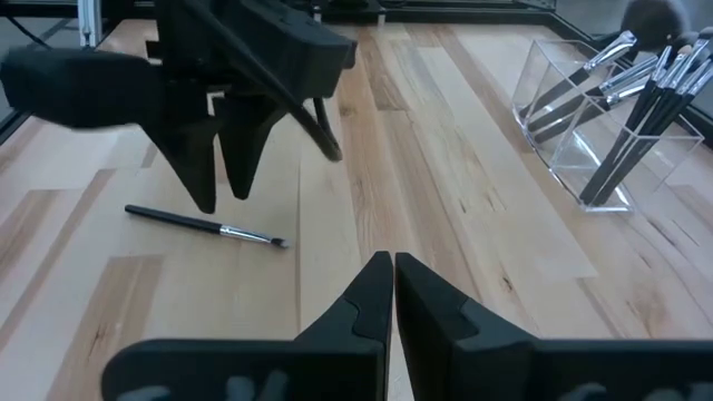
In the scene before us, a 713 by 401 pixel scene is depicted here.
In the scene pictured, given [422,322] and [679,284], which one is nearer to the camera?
[422,322]

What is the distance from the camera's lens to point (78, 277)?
237mm

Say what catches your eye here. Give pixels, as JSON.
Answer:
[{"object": "clear holder", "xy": [579, 146]}]

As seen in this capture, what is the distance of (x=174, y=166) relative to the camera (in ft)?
0.746

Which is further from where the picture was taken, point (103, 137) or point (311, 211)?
point (103, 137)

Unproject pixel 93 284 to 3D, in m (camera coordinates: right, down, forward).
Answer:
(-0.172, 0.052, 0.235)

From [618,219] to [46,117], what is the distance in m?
0.389

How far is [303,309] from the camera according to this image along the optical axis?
23.2 cm

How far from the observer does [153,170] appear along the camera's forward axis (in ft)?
1.034

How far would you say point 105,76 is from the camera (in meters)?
0.163

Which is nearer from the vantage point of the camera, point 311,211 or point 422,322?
point 422,322

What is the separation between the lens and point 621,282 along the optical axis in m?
0.260

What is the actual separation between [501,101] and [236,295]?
1.229 feet

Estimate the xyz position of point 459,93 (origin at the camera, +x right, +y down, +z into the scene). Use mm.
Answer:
(128, -139, 450)

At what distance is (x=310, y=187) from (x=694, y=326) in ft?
0.952

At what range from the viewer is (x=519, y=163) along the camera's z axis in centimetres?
35.5

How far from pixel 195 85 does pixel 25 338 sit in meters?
0.176

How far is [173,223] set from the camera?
27.4 centimetres
